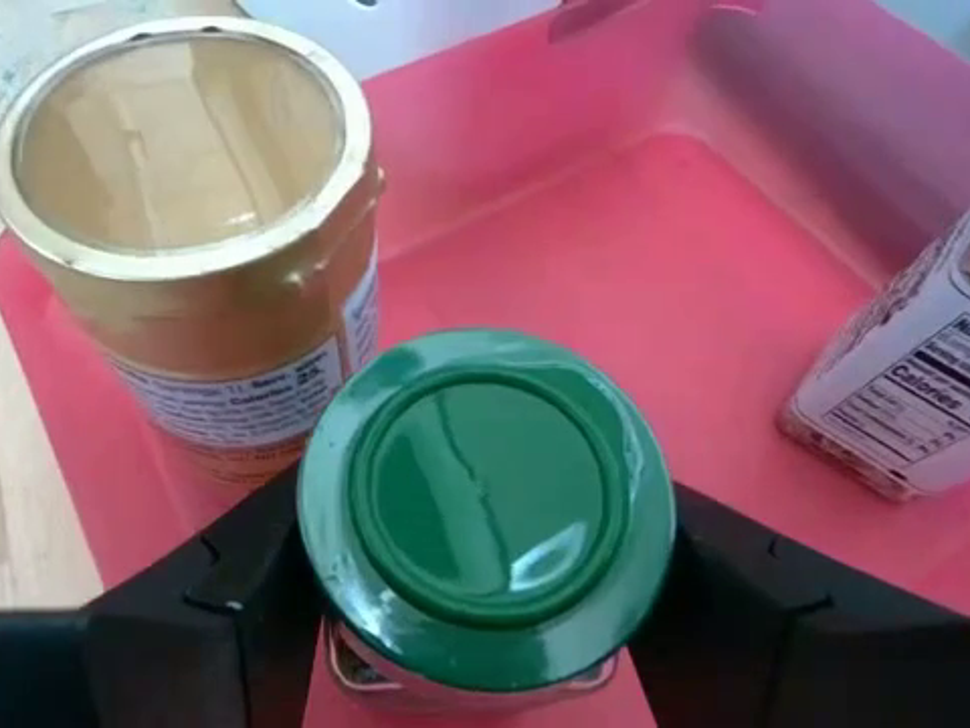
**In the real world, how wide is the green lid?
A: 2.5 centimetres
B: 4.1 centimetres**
B

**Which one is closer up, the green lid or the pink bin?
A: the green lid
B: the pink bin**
A

